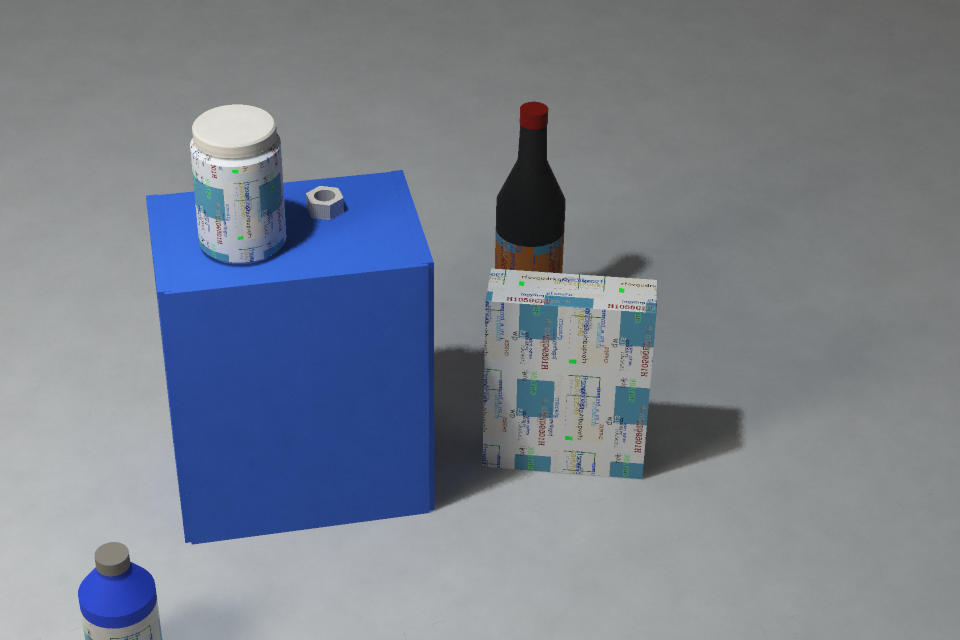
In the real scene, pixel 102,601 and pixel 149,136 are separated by 3.3 ft, point to point.
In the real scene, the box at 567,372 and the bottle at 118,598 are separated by 1.7 ft, point to point.
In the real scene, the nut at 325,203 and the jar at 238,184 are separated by 0.4 ft, point to point.
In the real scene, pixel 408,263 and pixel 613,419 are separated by 1.0 ft, point to point.
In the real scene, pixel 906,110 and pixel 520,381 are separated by 3.1 ft, point to point.
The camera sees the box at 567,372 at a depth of 6.1 ft.
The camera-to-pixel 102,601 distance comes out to 5.3 ft.
